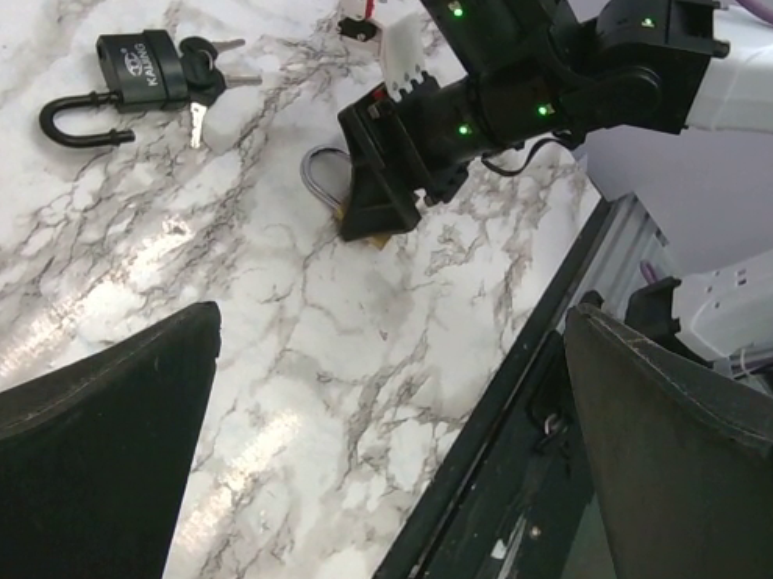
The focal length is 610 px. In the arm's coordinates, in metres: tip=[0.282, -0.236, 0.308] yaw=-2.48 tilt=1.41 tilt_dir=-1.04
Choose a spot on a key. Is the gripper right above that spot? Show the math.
Key: at (199, 110)
Going straight down, the gripper lands at: (101, 462)
Gap right in the picture ≈ 0.009 m
Gap up in the picture ≈ 0.256 m
Picture right, in the arm's axes = (cos(yaw), sin(yaw)) = (cos(-2.48), sin(-2.48)) = (-0.789, -0.614)
Picture up, in the arm's axes = (-sin(yaw), cos(yaw)) = (0.614, -0.789)
Move = gap right * picture right + gap up * picture up = 0.009 * (-0.789, -0.614) + 0.256 * (0.614, -0.789) = (0.150, -0.208) m
New position = tip + move = (0.282, -0.236) + (0.150, -0.208) = (0.432, -0.444) m
Distance to move = sqrt(0.150^2 + (-0.208)^2) = 0.256 m
Lined up (within 0.02 m)? 0.256 >= 0.02, so no
